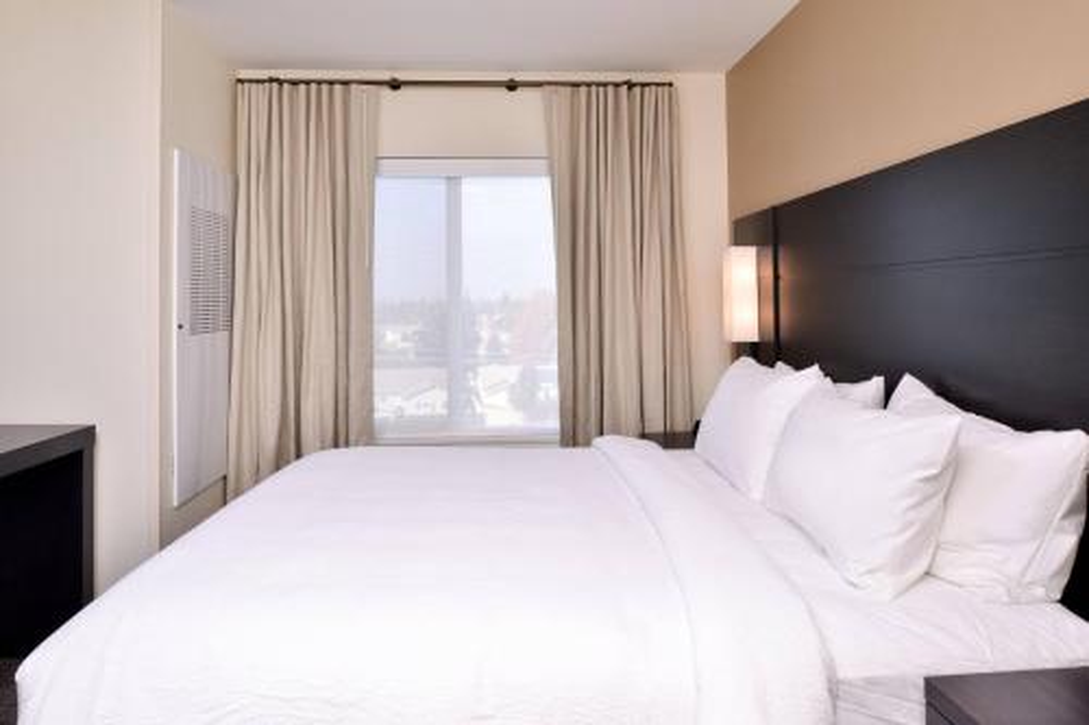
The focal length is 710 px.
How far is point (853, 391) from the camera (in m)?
2.07
